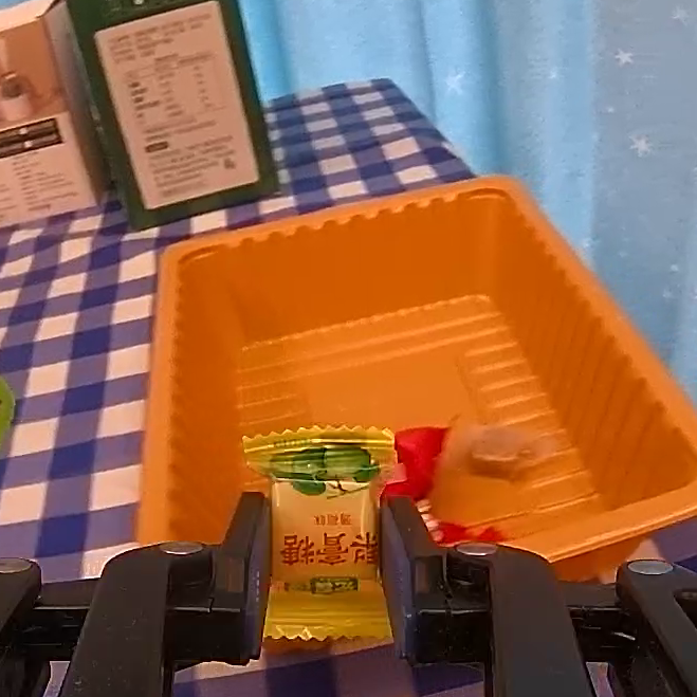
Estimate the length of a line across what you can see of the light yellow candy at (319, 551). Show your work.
Real span ≈ 3.9 cm
Endpoints: (319, 426), (319, 641)
Apparent span = 641 - 426 = 215 px
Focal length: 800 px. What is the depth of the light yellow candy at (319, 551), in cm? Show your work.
Depth = focal length * real span / apparent span = 800 * 3.9 / 215 = 14.5 cm
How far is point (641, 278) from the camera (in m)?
0.99
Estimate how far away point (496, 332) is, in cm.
44.6
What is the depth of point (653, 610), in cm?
7.8
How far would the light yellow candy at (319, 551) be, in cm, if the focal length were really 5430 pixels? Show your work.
Depth = focal length * real span / apparent span = 5430 * 3.9 / 215 = 98.5 cm
